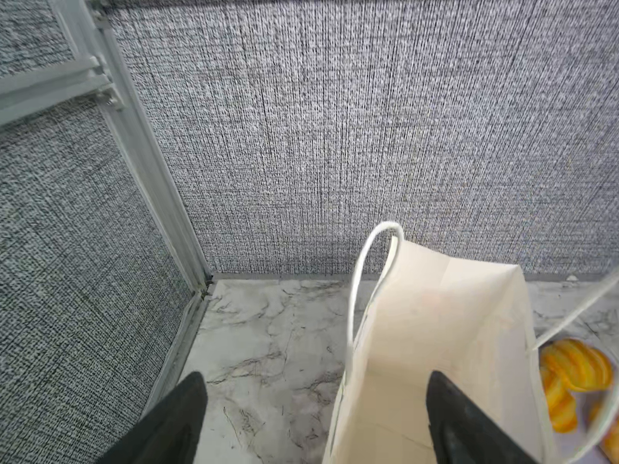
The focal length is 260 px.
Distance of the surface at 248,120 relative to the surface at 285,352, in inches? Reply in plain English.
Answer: distance from the surface at 285,352 to the surface at 248,120 is roughly 14.3 inches
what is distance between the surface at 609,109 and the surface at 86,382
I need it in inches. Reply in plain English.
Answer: Measured in 3D, the distance from the surface at 609,109 to the surface at 86,382 is 32.2 inches.
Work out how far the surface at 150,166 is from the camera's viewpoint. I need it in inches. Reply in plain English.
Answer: The photo places the surface at 150,166 at a depth of 16.9 inches.
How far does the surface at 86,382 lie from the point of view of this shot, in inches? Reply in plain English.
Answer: Relative to the camera, the surface at 86,382 sits at a depth of 13.2 inches.
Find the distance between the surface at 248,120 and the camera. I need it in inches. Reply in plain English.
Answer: The surface at 248,120 lies at roughly 16.1 inches from the camera.
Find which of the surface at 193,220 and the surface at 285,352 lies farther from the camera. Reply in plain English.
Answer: Between the surface at 193,220 and the surface at 285,352, the greater distance from the camera belongs to the surface at 193,220.
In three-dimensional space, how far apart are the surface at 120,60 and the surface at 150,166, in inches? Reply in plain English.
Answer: distance from the surface at 120,60 to the surface at 150,166 is roughly 5.4 inches
